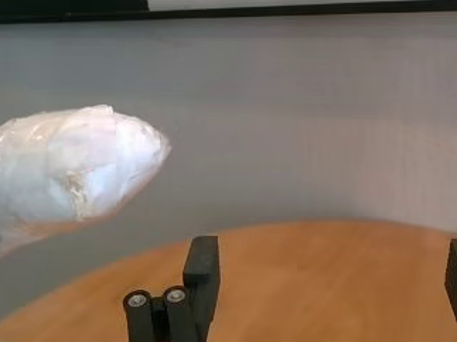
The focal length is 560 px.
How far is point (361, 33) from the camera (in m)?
0.59
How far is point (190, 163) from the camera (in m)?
0.81
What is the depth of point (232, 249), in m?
0.61
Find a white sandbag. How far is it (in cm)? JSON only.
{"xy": [47, 174], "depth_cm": 18.4}
